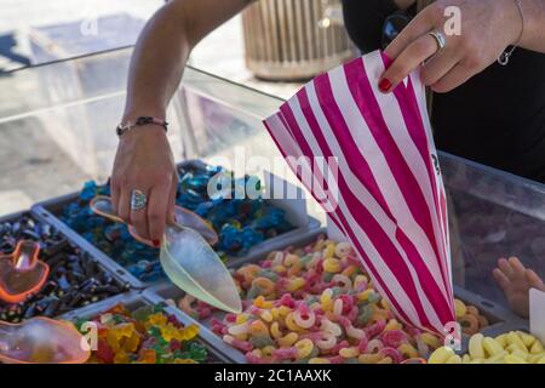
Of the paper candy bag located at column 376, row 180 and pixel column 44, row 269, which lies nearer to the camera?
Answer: That would be the paper candy bag located at column 376, row 180.
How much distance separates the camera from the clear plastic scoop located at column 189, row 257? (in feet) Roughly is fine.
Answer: I'd estimate 4 feet.
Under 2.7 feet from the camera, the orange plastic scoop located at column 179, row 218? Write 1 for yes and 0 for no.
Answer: 0
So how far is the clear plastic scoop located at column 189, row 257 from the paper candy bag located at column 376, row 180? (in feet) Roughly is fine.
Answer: Somewhere around 1 foot.
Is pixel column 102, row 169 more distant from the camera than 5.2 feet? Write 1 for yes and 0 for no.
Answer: 1
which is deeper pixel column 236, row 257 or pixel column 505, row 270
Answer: My answer is pixel column 236, row 257.
